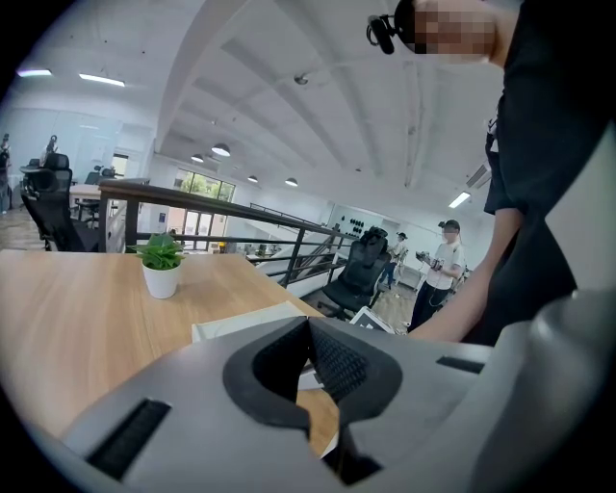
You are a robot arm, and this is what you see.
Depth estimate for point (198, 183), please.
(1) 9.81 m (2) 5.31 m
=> 2
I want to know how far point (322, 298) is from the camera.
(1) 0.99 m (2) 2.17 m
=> 2
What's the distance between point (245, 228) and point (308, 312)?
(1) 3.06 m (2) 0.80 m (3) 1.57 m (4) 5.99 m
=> 4
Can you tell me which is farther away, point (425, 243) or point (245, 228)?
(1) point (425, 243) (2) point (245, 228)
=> 2
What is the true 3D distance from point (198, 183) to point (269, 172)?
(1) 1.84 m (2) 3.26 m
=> 2
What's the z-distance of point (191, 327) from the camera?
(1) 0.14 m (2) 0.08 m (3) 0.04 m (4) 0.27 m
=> 4
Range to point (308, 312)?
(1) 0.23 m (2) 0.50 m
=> 2
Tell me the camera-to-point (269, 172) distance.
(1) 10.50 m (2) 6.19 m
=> 2
